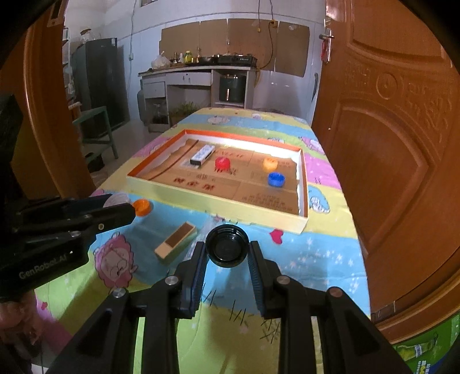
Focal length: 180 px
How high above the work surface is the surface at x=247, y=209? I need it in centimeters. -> 2.7 cm.
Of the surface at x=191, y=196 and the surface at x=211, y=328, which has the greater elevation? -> The surface at x=191, y=196.
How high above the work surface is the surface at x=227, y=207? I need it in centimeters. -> 2.1 cm.
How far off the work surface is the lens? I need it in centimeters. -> 19.3 cm.
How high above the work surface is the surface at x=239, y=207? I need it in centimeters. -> 2.7 cm.
